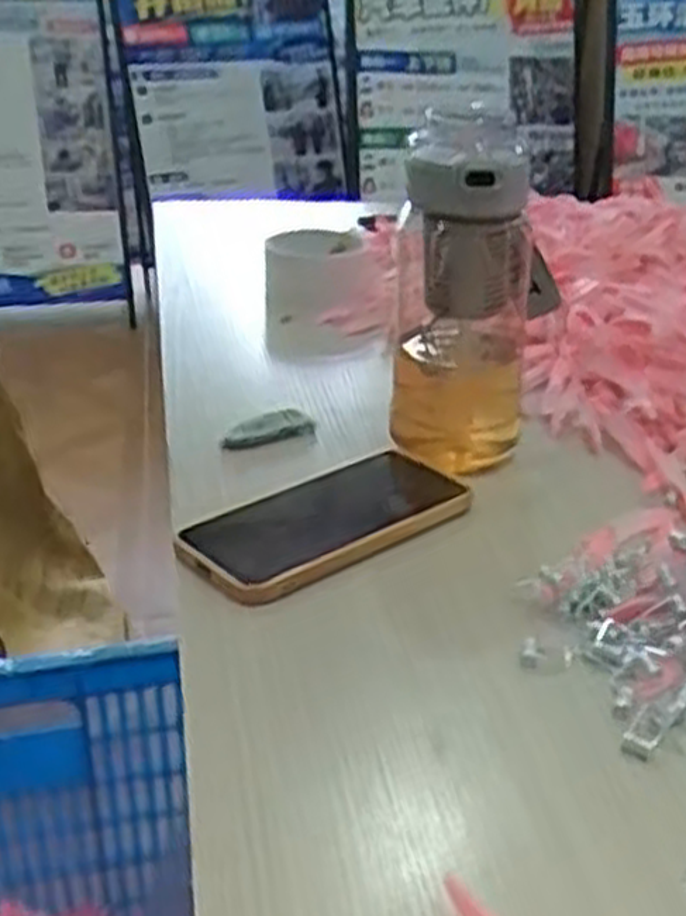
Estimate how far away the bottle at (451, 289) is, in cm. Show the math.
Edges: (472, 103), (455, 475)
Physical size parallel to the image plane ≈ 22.5 cm
Apparent size = √((472 − 455)² + (475 − 103)²) = 372 px
Focal length ≈ 1070 px
Depth = focal length × physical size / apparent size = 1070 × 22.5 / 372 = 64.7 cm
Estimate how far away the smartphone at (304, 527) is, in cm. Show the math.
Edges: (205, 577), (456, 480)
Physical size parallel to the image plane ≈ 15.0 cm
Apparent size = √((456 − 205)² + (577 − 480)²) = 269 px
Depth = focal length × physical size / apparent size = 1070 × 15.0 / 269 = 59.7 cm
